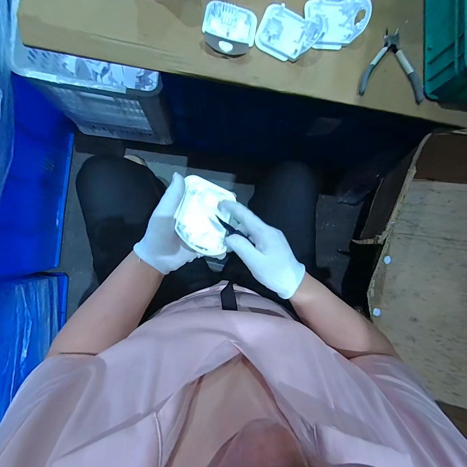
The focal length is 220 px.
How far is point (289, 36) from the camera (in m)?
0.367
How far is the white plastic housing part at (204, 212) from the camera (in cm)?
31.5
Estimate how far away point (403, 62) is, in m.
0.412
